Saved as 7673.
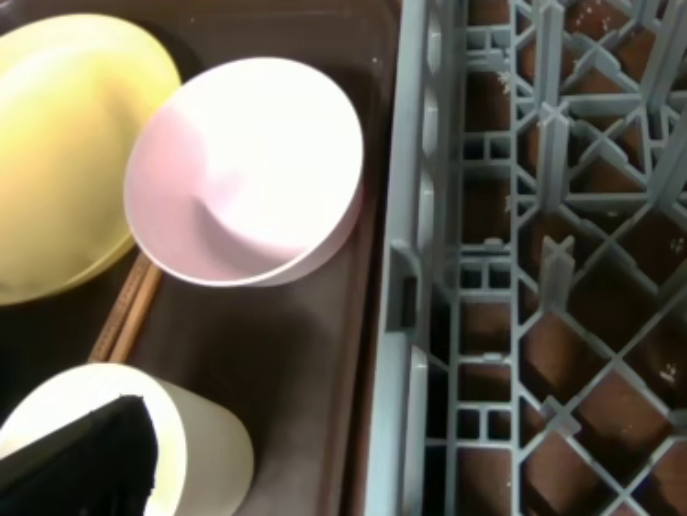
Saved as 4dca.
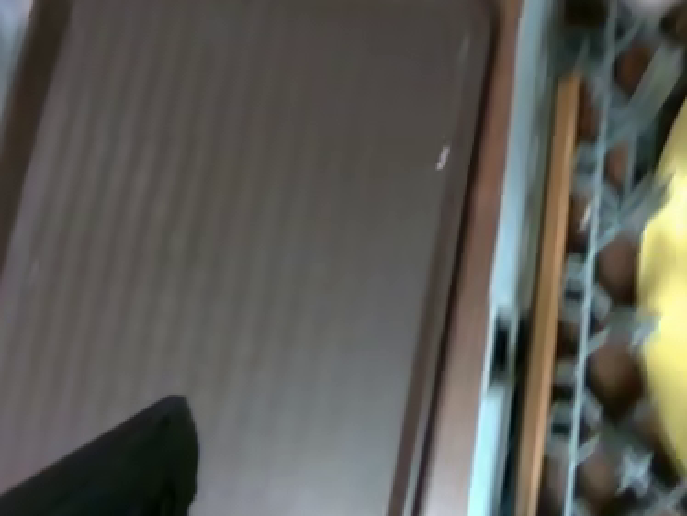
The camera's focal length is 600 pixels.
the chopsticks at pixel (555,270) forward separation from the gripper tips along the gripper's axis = 19.2 centimeters
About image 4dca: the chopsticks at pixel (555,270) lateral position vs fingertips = Right 5.9 centimeters
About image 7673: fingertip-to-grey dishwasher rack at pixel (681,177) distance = 20.2 centimeters
